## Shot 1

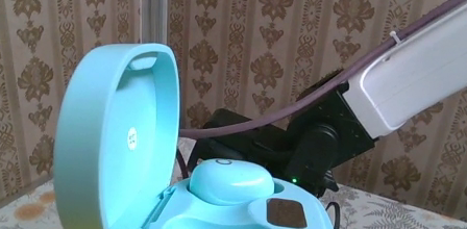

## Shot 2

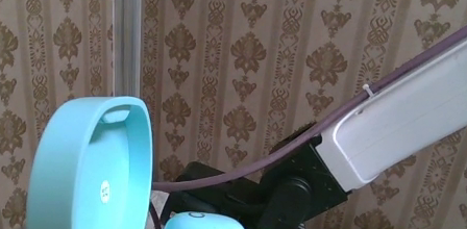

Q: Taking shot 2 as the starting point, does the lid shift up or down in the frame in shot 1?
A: up
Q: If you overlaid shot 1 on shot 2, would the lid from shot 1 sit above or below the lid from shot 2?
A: above
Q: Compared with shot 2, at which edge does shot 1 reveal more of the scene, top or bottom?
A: bottom
